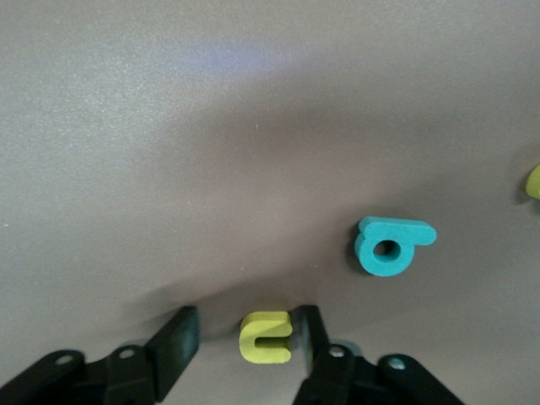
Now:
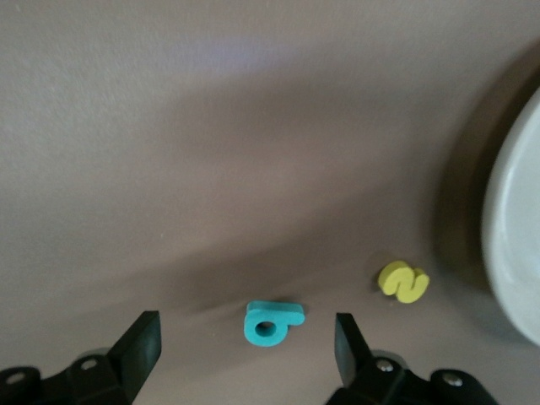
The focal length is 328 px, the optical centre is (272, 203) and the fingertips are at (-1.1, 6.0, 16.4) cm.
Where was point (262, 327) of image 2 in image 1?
[383, 249]
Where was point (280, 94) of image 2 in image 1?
out of view
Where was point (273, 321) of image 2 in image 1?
[395, 239]
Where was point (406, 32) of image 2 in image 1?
out of view
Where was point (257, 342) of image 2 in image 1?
[378, 271]
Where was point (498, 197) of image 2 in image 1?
out of view
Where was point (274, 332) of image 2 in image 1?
[398, 255]
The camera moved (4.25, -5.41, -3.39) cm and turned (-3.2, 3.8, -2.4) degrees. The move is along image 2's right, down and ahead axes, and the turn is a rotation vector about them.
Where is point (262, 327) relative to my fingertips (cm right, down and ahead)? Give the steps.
Same point in image 1: (383, 249)
Lens distortion: small
Without the rotation = (383, 249) rotated by (3.2, -3.8, 2.4) degrees = (357, 234)
Parallax in x = 357 - 262 = 95 px
Pixels from centre = 357 - 272 = 85 px
Depth = (focal length × move right - pixels from centre × move ahead) / parallax = (328 × 4.25 - 85 × (-3.39)) / 95 = (1394 - (-288.15)) / 95 = 1682.15 / 95 = 17.7 cm
Right of the camera = (x - centre x) × depth / focal length = (262 - 272) × 17.7 / 328 = -0.5 cm
Down from the camera = (y - centre y) × depth / focal length = (327 - 203) × 17.7 / 328 = 6.7 cm
From the fingertips = (right, down, depth) - fingertips = (-0.5, 6.7, 17.7) - (-1.1, 6.0, 16.4) = (0.6, 0.7, 1.3) cm
Between the fingers? maybe
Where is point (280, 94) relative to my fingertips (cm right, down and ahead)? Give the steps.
Same point in image 1: out of view, so can't triangulate
Estimated depth ≈ 14.9 cm
Right of the camera = (x - centre x) × depth / focal length = (280 - 272) × 14.9 / 328 = 0.4 cm
Down from the camera = (y - centre y) × depth / focal length = (94 - 203) × 14.9 / 328 = -5.0 cm
From the fingertips = (right, down, depth) - fingertips = (0.4, -5.0, 14.9) - (-1.1, 6.0, 16.4) = (1.5, -11.0, -1.5) cm
Between the fingers? no
